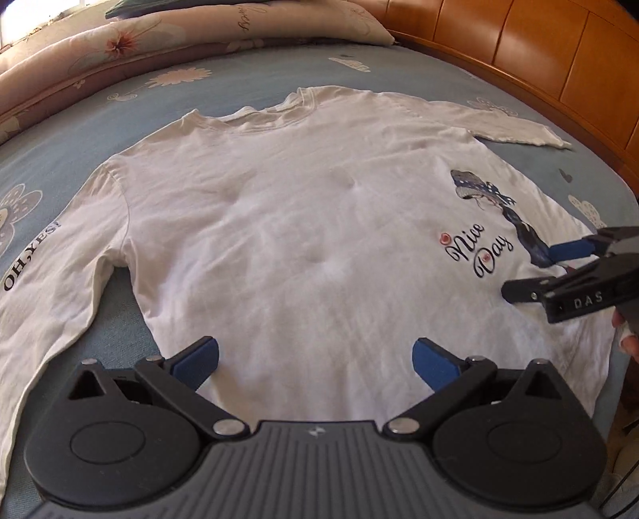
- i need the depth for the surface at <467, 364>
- Roughly 9.5 cm.
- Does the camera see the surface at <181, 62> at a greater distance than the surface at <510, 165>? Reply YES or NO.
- YES
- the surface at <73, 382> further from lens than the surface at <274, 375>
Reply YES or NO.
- NO
